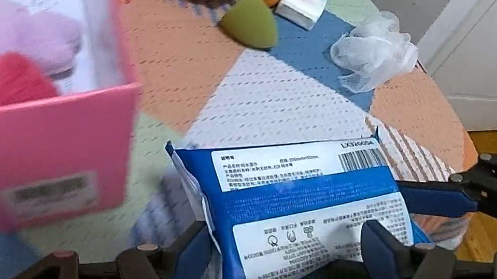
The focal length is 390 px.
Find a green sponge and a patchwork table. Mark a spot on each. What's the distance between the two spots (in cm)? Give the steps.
Green sponge: pixel (251, 22), depth ≈ 31.9 cm
Patchwork table: pixel (269, 89), depth ≈ 31.5 cm
Gap across the image ≈ 6.1 cm
Depth gap = 31.9 - 31.5 = 0.4 cm
Total distance = √(gap across the image² + depth gap²) = √(6.1² + 0.4²) = 6.1 cm
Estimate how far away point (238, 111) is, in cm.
29.0
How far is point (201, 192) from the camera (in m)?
0.156
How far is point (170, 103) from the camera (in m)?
0.270
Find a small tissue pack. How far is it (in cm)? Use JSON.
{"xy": [303, 1], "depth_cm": 36.9}
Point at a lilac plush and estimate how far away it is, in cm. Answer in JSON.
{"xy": [10, 42], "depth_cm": 20.4}
